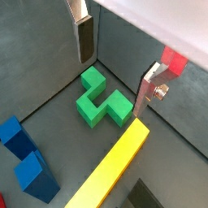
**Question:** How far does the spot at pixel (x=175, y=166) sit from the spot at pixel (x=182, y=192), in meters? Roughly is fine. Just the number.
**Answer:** 0.04

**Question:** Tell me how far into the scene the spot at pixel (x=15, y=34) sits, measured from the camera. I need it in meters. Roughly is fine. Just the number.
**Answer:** 0.31

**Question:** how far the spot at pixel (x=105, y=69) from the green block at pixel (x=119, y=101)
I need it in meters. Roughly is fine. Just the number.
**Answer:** 0.13

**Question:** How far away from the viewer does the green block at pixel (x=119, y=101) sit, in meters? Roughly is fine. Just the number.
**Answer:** 0.32

